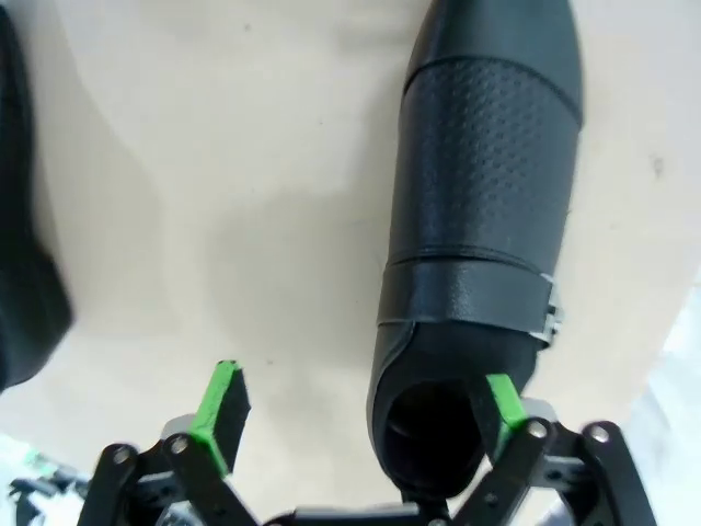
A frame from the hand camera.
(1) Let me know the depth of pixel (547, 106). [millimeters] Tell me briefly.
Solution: Measured from the camera, pixel (547, 106) is 133 mm away.
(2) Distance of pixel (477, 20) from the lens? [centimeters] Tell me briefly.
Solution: From the viewpoint of this photo, pixel (477, 20) is 12 cm away.
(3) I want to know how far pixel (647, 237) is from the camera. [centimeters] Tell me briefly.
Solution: Seen from the camera, pixel (647, 237) lies at a depth of 19 cm.
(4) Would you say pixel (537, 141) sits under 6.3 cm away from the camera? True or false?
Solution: False.
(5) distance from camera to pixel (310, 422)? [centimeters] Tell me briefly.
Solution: In this image, the depth of pixel (310, 422) is roughly 30 cm.
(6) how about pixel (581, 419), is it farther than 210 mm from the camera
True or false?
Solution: True.
